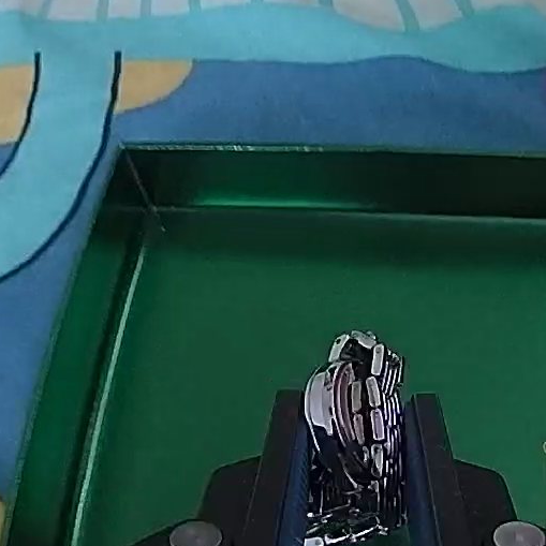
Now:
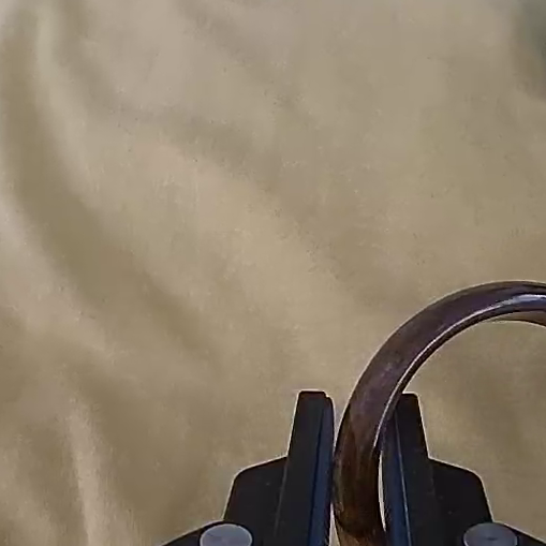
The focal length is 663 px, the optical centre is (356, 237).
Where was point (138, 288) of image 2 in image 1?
out of view
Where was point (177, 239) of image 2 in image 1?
out of view
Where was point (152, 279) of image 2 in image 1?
out of view
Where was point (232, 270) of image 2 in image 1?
out of view
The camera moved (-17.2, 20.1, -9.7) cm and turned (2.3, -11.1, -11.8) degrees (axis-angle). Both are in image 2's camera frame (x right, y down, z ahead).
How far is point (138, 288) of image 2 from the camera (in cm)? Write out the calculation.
Same point in image 1: out of view, so can't triangulate
Depth ~ 17.8 cm
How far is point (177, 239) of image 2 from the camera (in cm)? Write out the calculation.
Same point in image 1: out of view, so can't triangulate
Depth ~ 18.7 cm
